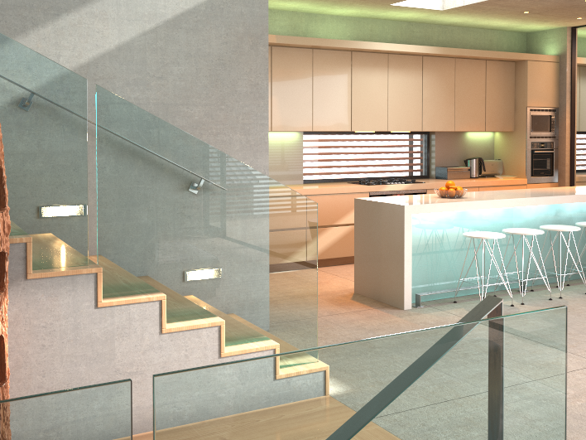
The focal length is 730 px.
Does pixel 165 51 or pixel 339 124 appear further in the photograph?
pixel 339 124

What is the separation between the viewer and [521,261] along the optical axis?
7.16 m

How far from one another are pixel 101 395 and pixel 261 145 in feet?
13.2

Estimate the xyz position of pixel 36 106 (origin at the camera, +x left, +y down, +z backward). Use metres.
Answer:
(1.23, -0.54, -3.52)

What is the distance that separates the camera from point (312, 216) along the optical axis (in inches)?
169

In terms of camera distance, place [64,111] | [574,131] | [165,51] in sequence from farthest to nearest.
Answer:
[574,131]
[165,51]
[64,111]

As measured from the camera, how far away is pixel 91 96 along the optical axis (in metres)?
4.93

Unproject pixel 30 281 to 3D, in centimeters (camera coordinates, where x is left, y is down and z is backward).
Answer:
(123, 28, -352)

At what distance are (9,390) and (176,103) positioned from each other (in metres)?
2.37

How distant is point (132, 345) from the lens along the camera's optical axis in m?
3.79

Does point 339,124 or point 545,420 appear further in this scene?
point 339,124

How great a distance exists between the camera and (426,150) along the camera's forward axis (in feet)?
32.0

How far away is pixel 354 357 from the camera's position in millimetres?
1948

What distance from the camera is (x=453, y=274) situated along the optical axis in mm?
6771

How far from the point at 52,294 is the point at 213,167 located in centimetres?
103

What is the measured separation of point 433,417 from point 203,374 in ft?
2.35

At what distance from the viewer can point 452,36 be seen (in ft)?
31.5

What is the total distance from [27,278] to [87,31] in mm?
2048

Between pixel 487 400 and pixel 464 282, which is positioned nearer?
pixel 487 400

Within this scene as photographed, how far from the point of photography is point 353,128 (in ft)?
28.1

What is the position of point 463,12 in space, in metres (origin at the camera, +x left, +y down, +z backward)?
(-2.04, -2.47, -8.49)

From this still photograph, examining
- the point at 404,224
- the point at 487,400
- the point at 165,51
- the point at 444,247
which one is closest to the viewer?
the point at 487,400

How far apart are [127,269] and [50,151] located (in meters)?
0.71
